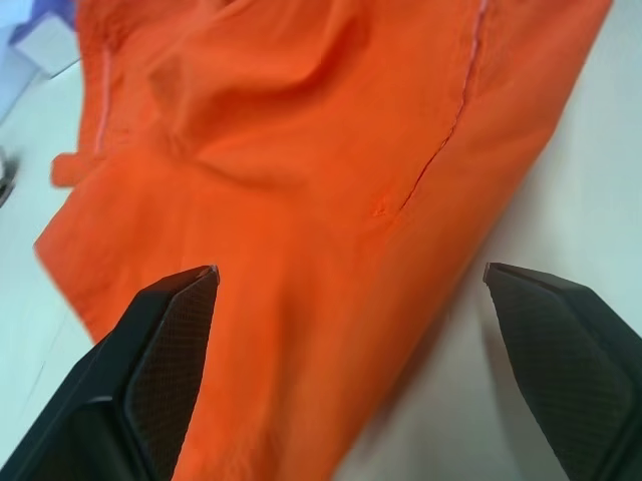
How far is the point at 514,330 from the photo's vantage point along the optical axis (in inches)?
3.48

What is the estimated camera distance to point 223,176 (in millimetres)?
201

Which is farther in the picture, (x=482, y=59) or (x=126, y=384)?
(x=482, y=59)

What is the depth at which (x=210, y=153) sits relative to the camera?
0.211 metres

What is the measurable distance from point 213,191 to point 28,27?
551 millimetres

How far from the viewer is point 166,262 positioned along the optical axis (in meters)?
0.203

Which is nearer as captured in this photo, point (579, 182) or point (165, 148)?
point (579, 182)

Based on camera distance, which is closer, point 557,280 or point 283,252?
point 557,280

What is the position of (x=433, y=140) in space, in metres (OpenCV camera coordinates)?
(0.037, -0.033, 0.128)

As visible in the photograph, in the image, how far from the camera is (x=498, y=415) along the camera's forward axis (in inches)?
4.05

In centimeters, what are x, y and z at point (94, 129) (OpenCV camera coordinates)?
(-20.0, -10.0, 35.3)

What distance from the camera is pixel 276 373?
136 millimetres

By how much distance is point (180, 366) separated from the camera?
7.6 centimetres

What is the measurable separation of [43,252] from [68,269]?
0.024 meters

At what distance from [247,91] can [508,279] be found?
155 mm

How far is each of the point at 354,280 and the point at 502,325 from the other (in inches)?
1.95

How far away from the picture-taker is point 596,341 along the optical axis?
2.48 inches

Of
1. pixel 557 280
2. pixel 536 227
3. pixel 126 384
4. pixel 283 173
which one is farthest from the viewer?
pixel 283 173

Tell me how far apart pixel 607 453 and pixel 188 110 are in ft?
0.708

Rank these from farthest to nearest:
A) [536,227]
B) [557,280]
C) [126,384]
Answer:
[536,227] → [557,280] → [126,384]

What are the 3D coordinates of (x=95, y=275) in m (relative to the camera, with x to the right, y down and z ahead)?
(-0.120, 0.018, 0.214)

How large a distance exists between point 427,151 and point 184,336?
9.2cm

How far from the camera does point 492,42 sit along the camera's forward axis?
123 mm
